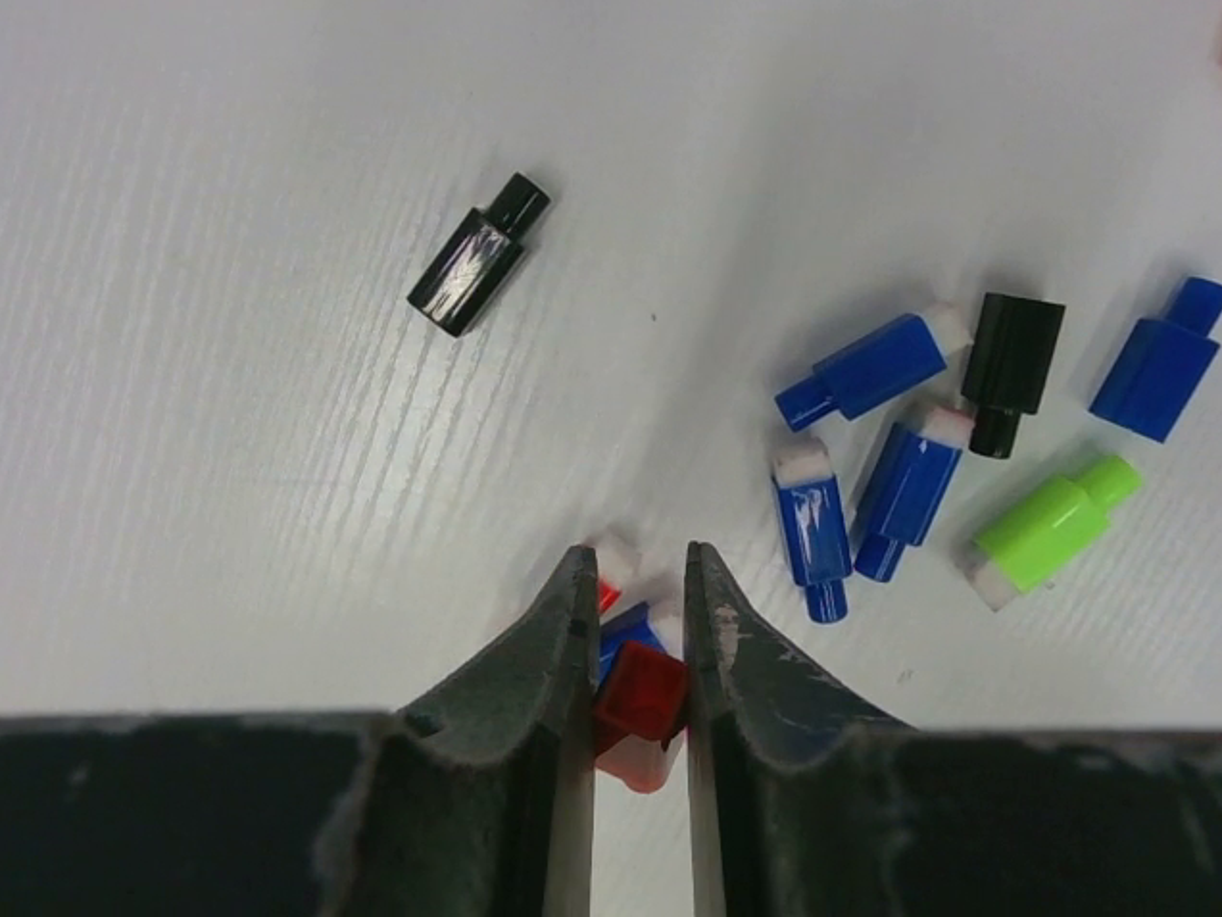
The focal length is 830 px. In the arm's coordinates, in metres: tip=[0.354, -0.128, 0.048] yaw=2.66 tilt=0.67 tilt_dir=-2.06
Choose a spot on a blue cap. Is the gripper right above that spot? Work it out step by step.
Blue cap: pixel (1171, 350)
Spot straight below the gripper: (644, 505)
Error right in the picture ≈ 0.107 m
Error up in the picture ≈ 0.035 m
Picture right, in the arm's axes = (cos(yaw), sin(yaw)) = (cos(2.66), sin(2.66)) = (-0.886, 0.463)
Picture up, in the arm's axes = (-sin(yaw), cos(yaw)) = (-0.463, -0.886)
Move = error right × picture right + error up × picture up = 0.107 × (-0.886, 0.463) + 0.035 × (-0.463, -0.886) = (-0.111, 0.019) m
Goal = tip + move = (0.354, -0.128) + (-0.111, 0.019) = (0.243, -0.109) m
Length of the move = √((-0.111)² + 0.019²) = 0.113 m
Lined up (within 0.02 m)? 0.113 ≥ 0.02, so no
